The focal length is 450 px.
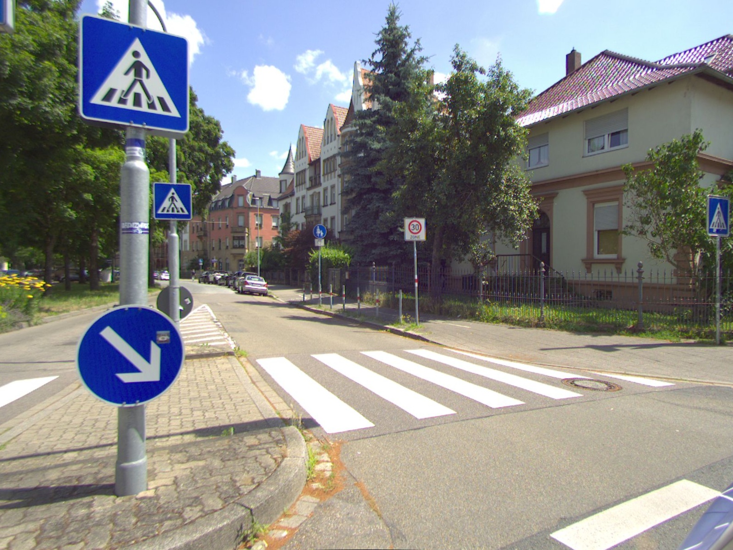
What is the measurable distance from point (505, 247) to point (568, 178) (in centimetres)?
415

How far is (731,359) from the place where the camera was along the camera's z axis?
27.0 feet

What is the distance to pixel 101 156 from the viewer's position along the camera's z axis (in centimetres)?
2050

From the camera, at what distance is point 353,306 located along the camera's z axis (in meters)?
18.9

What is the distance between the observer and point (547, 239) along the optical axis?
1934 cm

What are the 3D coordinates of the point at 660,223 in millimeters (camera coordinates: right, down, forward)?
(8543, -1446, 13152)

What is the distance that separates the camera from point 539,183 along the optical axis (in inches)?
743

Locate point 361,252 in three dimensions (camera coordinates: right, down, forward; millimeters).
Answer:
(-260, -1112, 23385)

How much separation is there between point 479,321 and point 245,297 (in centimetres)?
1711

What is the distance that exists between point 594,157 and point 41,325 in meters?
19.1

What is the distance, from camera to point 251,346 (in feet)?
29.6

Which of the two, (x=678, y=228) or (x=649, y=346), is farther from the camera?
(x=678, y=228)

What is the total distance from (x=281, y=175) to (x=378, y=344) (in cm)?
5589

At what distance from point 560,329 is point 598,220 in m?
7.80

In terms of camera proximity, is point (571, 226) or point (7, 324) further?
point (571, 226)

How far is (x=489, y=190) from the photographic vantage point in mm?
14241

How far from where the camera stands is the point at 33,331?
38.0 feet

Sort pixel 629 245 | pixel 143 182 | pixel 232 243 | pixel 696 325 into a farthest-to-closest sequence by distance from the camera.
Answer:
pixel 232 243 → pixel 143 182 → pixel 629 245 → pixel 696 325

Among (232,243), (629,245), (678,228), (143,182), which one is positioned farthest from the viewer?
(232,243)

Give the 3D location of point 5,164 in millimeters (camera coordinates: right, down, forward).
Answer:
(-11558, -3409, 14589)

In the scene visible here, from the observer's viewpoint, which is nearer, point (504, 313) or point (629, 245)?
point (504, 313)

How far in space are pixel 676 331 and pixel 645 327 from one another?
1.97ft

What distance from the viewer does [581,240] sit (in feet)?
57.2
